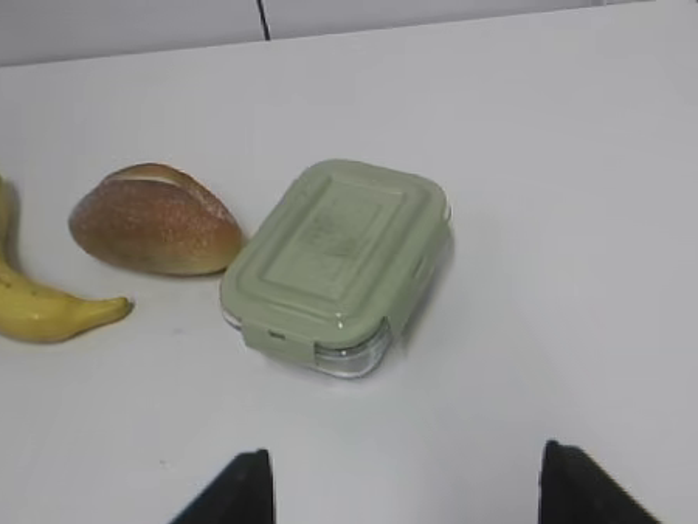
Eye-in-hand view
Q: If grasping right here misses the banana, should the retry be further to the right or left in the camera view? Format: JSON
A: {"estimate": "left"}
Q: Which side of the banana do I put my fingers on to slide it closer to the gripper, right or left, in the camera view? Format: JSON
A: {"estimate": "left"}
